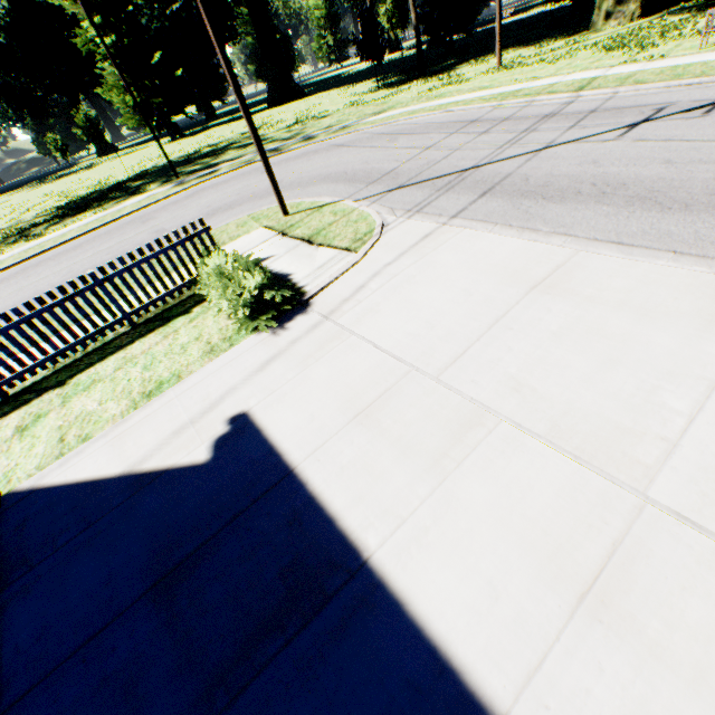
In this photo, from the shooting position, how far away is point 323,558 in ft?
10.1

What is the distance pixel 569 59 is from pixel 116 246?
71.1 feet

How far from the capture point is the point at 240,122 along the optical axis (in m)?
40.2

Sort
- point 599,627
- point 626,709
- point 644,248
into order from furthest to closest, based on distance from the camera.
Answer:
point 644,248
point 599,627
point 626,709

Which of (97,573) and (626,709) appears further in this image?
(97,573)

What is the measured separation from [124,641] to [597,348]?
530 centimetres

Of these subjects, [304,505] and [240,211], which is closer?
[304,505]

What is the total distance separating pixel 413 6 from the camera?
24.3 metres

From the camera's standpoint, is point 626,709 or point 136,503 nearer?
point 626,709

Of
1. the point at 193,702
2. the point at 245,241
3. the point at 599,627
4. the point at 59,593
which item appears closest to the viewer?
the point at 599,627

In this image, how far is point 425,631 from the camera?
8.31 ft

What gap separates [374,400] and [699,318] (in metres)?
3.60

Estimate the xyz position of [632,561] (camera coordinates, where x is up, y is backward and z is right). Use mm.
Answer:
(-1438, -2521, 1942)

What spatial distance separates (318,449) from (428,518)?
4.58 ft

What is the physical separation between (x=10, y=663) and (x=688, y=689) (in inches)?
200

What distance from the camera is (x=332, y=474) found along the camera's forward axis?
367cm

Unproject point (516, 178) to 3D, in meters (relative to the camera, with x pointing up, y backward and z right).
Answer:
(4.04, -8.06, 3.59)

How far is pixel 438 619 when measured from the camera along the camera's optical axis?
8.42 ft

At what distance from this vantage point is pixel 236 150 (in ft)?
78.5

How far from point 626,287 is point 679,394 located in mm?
1755

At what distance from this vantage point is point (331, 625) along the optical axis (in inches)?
107

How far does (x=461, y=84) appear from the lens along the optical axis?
1978 cm

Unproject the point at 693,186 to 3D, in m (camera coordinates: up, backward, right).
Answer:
(2.83, -5.91, 5.55)
